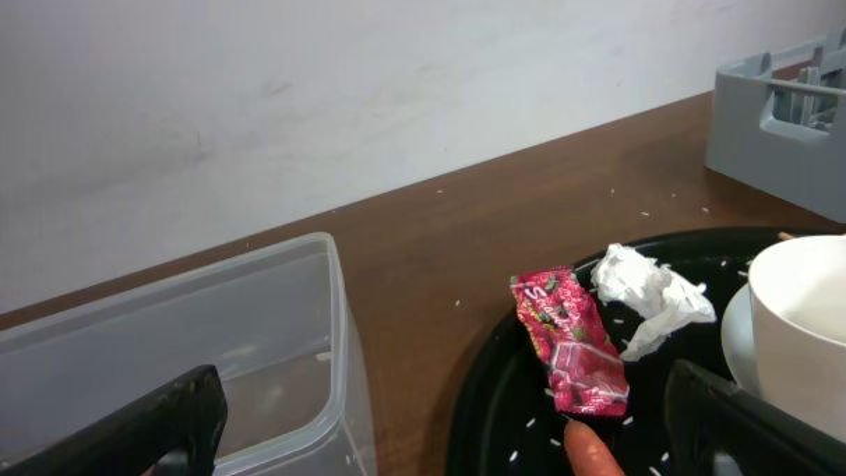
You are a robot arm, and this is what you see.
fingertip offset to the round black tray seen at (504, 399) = right: 4 cm / down: 15 cm / forward: 14 cm
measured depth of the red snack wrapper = 33 cm
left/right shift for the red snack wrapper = right: 8 cm
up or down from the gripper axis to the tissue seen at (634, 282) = down
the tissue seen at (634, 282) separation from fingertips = 27 cm
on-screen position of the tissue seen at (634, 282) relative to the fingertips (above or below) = above
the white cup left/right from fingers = right: 19 cm
